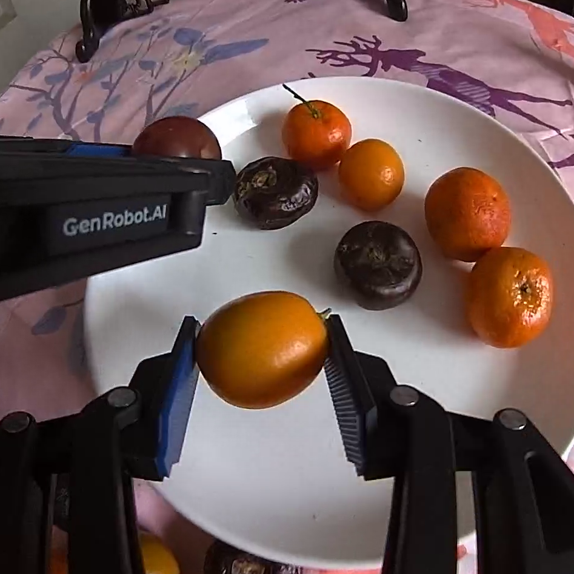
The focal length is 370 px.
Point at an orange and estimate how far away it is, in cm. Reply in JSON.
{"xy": [510, 283], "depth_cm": 12.7}
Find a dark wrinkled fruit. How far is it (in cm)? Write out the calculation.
Pixel: (376, 259)
Edges: (352, 227), (406, 299)
Size in the image = √((406 − 352)² + (299 − 227)²) = 90 px
True size ≈ 4.0 cm
Distance from the camera = focal length × true size ÷ size in the image = 370 × 4.0 ÷ 90 = 16.4 cm
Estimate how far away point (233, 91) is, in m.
0.28
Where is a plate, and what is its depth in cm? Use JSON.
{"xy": [268, 480], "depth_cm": 12.9}
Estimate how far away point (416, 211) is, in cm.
19.2
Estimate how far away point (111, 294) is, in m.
0.16
